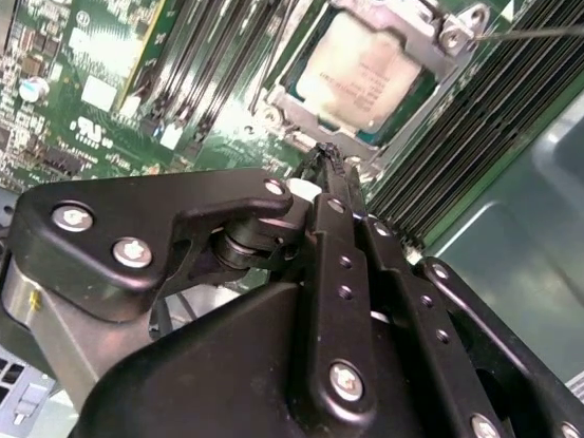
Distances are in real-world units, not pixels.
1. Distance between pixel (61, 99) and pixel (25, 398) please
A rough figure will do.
~0.15 m
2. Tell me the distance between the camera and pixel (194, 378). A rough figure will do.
~0.06 m
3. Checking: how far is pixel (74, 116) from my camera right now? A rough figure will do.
~0.20 m
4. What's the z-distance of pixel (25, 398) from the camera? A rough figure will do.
~0.21 m
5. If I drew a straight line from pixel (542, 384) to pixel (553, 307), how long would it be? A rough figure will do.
~0.08 m
